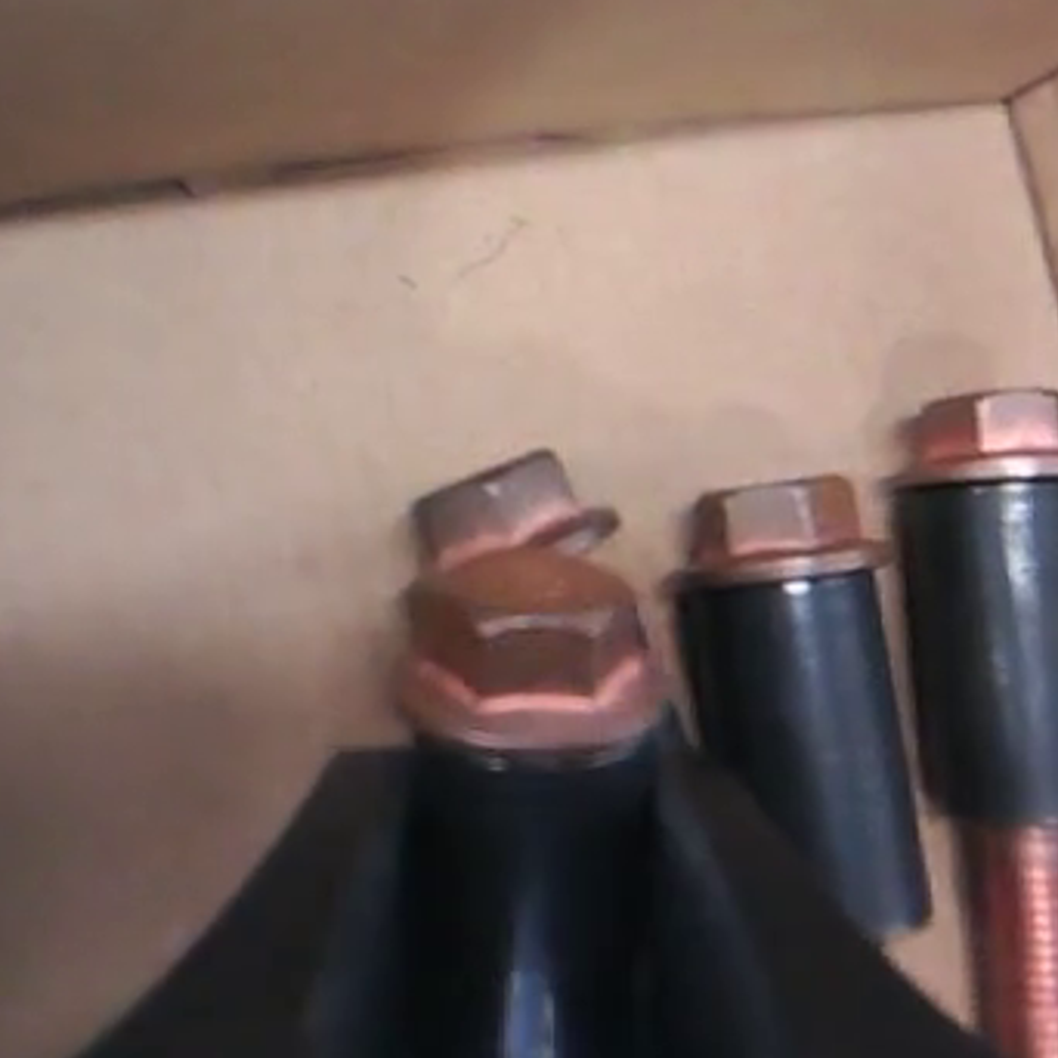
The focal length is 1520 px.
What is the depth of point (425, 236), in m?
0.142
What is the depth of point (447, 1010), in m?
0.105
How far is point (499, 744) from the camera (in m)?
0.100
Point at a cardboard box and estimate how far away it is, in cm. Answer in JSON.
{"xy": [35, 255], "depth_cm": 12.9}
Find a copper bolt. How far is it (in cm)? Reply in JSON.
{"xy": [518, 502], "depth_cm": 13.3}
